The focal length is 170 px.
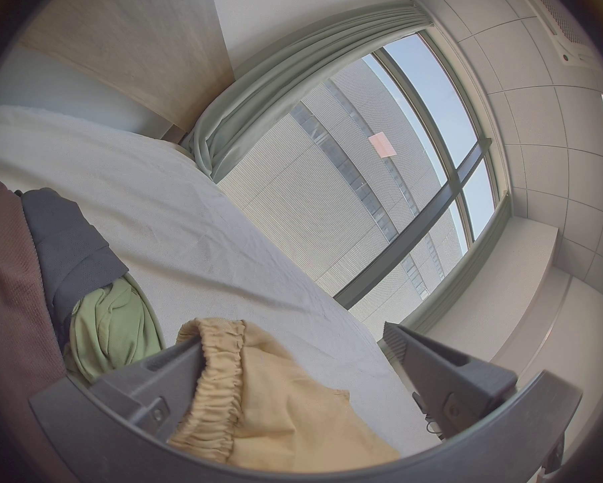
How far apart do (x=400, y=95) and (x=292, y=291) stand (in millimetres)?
1696

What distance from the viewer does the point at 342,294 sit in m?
1.425

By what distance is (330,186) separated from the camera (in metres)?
1.133

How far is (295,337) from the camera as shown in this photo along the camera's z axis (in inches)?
15.86

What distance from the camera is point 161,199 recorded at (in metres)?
0.337

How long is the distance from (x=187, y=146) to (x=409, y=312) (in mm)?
2329

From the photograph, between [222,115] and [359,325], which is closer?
[222,115]

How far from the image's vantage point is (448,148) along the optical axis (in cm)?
121.1

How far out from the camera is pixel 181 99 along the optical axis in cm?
50.7

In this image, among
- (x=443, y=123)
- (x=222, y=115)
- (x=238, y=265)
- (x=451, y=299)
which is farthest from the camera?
(x=451, y=299)

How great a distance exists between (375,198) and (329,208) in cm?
38.7

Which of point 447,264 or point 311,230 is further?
point 447,264

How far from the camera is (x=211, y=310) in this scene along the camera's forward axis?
0.846 feet

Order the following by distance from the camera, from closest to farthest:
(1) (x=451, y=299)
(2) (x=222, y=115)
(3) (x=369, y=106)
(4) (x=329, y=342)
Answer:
(4) (x=329, y=342) < (2) (x=222, y=115) < (3) (x=369, y=106) < (1) (x=451, y=299)

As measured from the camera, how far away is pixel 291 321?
46.0 centimetres

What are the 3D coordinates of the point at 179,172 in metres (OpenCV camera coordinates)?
(-0.457, -0.259, 0.541)

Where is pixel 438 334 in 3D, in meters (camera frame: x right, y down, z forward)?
(1.528, 1.042, 1.463)

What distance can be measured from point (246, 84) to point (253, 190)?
0.605 meters

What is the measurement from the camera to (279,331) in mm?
372

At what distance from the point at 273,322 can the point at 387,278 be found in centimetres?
129.8

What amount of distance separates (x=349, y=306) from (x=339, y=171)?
1.051 meters

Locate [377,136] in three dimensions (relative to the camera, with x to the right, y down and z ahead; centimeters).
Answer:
(55.8, -76.8, 108.8)
